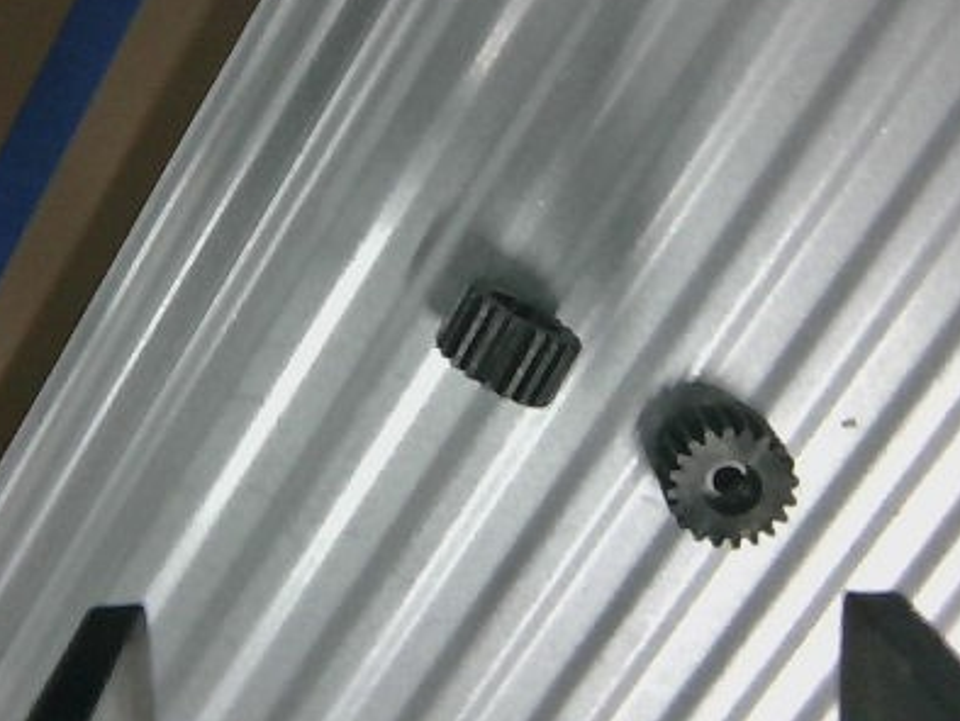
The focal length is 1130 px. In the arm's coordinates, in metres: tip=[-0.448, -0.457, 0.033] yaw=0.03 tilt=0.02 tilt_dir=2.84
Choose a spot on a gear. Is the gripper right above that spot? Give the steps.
Gear: pixel (727, 473)
Going straight down, the gripper lands at: (477, 523)
Gap right in the image ~ 0.041 m
Gap up in the image ~ 0.011 m
Image right, in the arm's axes = (cos(yaw), sin(yaw)) = (cos(0.03), sin(0.03)) = (1.000, 0.030)
Image up, in the arm's axes = (-sin(yaw), cos(yaw)) = (-0.030, 1.000)
Move = gap right * image right + gap up * image up = 0.041 * (1.000, 0.030) + 0.011 * (-0.030, 1.000) = (0.041, 0.012) m
New position = tip + move = (-0.448, -0.457) + (0.041, 0.012) = (-0.407, -0.445) m
Distance to move = sqrt(0.041**2 + 0.012**2) = 0.043 m
Lined up (within 0.02 m)? 0.043 >= 0.02, so no
